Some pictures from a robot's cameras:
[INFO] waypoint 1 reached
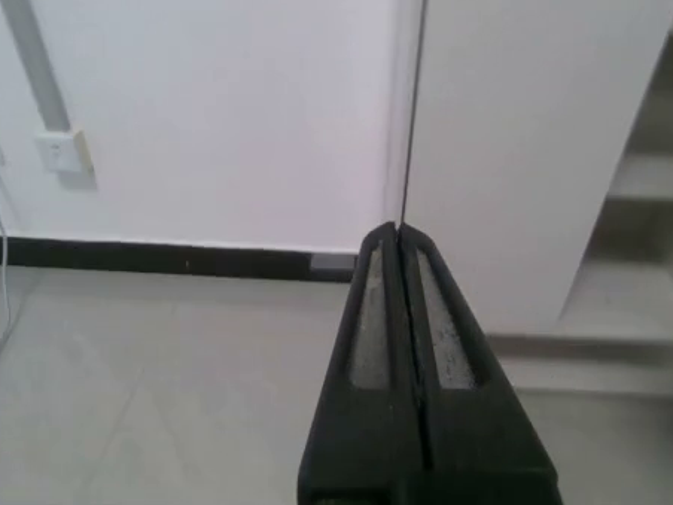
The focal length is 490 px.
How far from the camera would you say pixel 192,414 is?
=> ~68.6 centimeters
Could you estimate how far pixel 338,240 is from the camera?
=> ~83.8 centimeters
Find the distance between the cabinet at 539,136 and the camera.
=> ~47.7 centimeters
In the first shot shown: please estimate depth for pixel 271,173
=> ~77.9 centimeters
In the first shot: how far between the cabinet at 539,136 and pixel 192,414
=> ~57.5 centimeters
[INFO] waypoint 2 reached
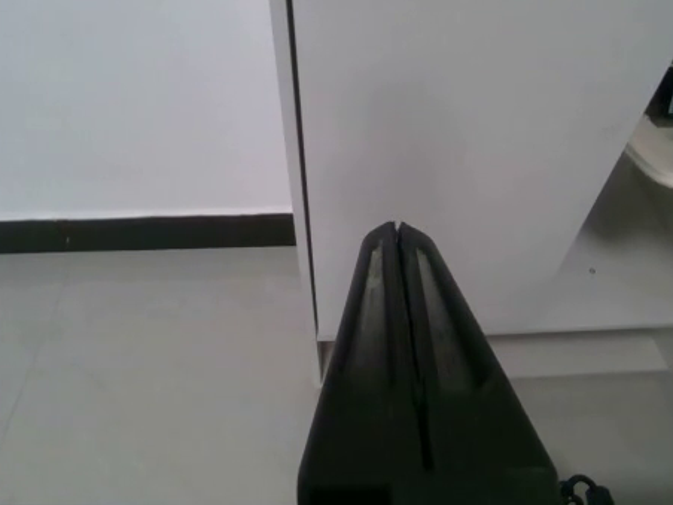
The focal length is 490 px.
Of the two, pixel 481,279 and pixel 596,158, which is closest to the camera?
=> pixel 596,158
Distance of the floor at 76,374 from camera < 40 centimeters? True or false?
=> false
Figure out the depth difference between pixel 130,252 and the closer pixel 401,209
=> ~35.4 centimeters
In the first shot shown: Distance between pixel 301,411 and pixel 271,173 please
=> ~36.9 centimeters
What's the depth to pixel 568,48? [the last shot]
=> ~25.8 centimeters
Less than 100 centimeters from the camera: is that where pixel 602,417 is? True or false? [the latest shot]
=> true
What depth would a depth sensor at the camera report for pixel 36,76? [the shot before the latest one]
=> ~70.8 centimeters
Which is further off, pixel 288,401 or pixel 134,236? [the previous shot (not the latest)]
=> pixel 134,236
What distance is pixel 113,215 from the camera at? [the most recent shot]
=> ~65.1 centimeters
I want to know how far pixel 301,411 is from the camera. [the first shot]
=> ~69.1 centimeters
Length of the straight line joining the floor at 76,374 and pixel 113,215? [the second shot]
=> ~20.7 centimeters
